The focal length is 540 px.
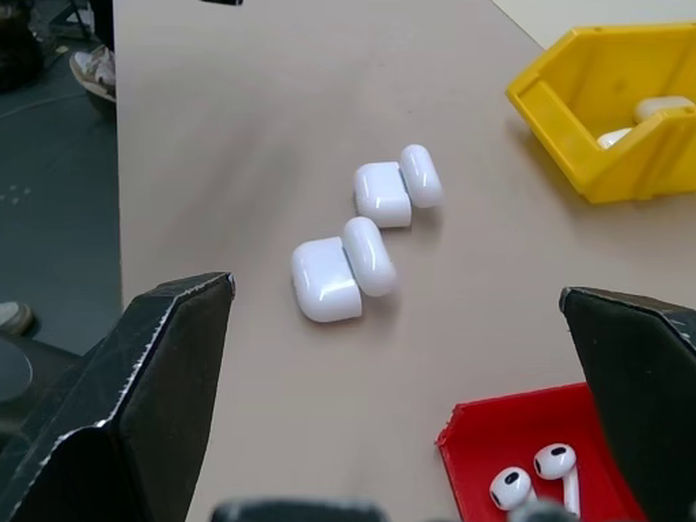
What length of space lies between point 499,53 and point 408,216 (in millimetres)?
251

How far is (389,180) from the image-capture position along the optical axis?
0.329m

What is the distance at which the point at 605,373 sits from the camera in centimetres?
8.5

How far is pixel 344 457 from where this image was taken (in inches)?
8.93

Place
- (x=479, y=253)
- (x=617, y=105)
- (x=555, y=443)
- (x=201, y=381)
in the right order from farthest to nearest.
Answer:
(x=617, y=105)
(x=479, y=253)
(x=555, y=443)
(x=201, y=381)

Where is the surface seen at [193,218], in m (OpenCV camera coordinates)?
(-0.092, -0.026, 0.323)

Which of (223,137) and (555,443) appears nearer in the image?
(555,443)

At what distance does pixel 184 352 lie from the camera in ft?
0.241

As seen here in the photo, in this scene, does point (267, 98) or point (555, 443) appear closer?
point (555, 443)

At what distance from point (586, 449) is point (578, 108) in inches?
10.90

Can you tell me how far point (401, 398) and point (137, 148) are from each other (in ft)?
0.817

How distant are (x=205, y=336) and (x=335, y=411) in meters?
0.168

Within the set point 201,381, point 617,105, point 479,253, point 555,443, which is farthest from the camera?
point 617,105

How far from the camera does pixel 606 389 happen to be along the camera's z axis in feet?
0.277

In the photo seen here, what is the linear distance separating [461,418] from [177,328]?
0.170 metres

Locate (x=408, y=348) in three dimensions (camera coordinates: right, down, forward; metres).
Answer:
(0.030, 0.043, 0.267)

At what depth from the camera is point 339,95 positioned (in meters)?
0.424

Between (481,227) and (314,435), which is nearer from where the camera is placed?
(314,435)

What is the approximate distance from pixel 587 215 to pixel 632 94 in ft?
0.446

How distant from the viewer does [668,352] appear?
0.069 m

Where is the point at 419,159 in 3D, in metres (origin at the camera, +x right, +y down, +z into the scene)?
(0.044, -0.063, 0.330)

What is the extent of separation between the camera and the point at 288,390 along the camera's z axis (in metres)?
0.248

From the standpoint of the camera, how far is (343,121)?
401 mm
